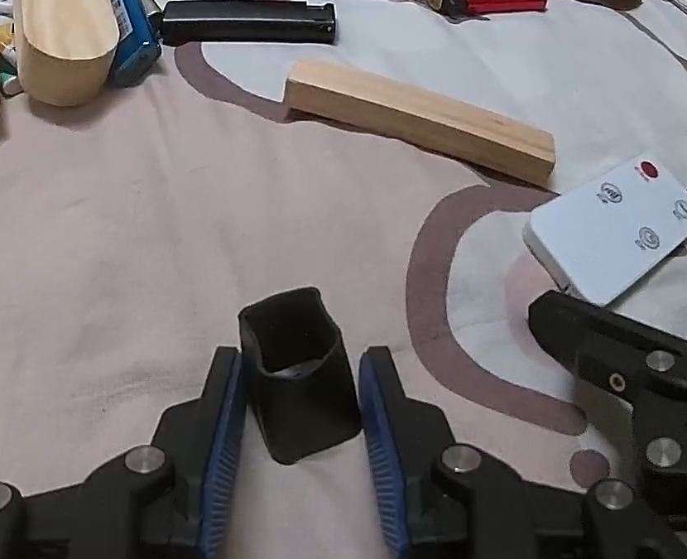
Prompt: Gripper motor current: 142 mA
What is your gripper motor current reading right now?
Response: 142 mA

Prompt: how far apart the point at (353, 191) and the wooden oval box at (63, 26)
Reply in plain English.
Response: ~125mm

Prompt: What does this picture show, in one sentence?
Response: It shows a gripper's fingers on either side of a hollow black piece on a patterned cloth, with wooden pieces and other small objects scattered around.

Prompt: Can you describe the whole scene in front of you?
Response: A hollow black square piece sits between two black gripper fingers with blue ridged pads, on a pale pink and white cloth with mauve curved shapes. Beyond it are a long wooden block and a white device with a red button, with part of another black gripper-like mechanism at the right. Along the far edge are a rounded wooden object, a blue item, a black bar-shaped object and something red.

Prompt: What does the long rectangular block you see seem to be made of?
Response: It seems to be made of light-coloured wood.

